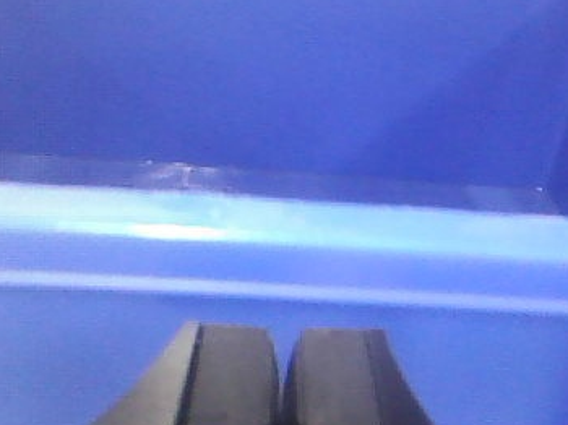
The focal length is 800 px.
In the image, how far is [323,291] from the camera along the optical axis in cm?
17.2

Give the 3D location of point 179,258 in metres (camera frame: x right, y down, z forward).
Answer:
(-0.022, 0.010, 0.167)

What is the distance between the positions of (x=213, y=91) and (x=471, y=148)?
17.0 centimetres

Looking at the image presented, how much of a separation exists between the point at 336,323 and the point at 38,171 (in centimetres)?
34.4

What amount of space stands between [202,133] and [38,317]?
1.058ft

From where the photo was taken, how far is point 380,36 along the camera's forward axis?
18.82 inches

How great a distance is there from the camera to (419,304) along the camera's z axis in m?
0.18

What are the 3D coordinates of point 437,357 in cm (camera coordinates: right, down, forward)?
(3.9, 3.7, 20.5)

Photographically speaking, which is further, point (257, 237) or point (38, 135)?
point (38, 135)

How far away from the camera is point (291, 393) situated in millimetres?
101

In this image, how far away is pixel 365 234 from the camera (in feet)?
0.56

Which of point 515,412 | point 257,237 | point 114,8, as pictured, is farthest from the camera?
point 114,8

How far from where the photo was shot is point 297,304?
0.18 metres

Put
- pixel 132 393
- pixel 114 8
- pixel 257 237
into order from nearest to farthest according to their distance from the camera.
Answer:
pixel 132 393 < pixel 257 237 < pixel 114 8

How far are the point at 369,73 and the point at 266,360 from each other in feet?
1.31

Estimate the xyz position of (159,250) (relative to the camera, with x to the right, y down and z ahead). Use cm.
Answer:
(-2.6, 0.8, 16.7)

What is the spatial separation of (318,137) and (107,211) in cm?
35.0

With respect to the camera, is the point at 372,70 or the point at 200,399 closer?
the point at 200,399

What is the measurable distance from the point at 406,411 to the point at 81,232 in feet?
0.30

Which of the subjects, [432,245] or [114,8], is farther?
[114,8]

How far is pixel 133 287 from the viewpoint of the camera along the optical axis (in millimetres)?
170

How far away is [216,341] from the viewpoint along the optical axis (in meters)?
0.12

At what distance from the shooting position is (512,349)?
0.20 meters
